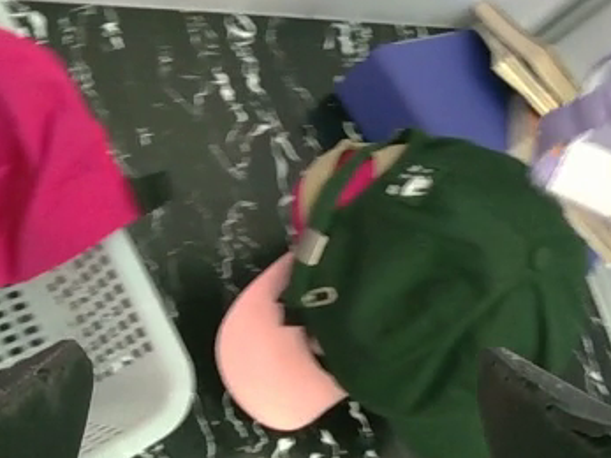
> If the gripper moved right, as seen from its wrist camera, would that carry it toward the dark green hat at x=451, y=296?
yes
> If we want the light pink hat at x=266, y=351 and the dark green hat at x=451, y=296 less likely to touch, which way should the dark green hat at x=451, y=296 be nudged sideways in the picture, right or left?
right
